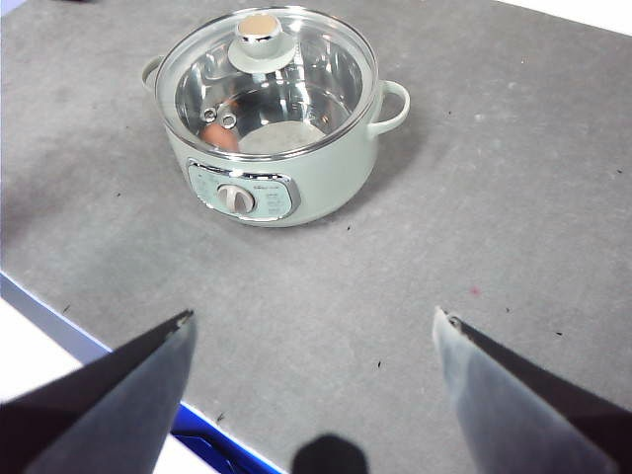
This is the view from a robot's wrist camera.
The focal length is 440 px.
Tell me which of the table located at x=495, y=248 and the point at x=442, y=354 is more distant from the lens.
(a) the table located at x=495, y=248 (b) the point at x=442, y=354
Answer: a
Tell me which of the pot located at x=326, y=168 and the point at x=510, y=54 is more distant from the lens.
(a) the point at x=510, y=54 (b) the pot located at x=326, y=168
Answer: a
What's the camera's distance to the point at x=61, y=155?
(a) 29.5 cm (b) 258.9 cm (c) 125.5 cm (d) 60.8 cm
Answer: d
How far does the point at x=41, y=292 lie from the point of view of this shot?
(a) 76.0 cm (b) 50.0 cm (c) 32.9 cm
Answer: b
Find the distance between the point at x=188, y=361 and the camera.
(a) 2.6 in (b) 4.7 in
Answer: b
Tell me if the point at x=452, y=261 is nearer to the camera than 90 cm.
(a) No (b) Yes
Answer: b
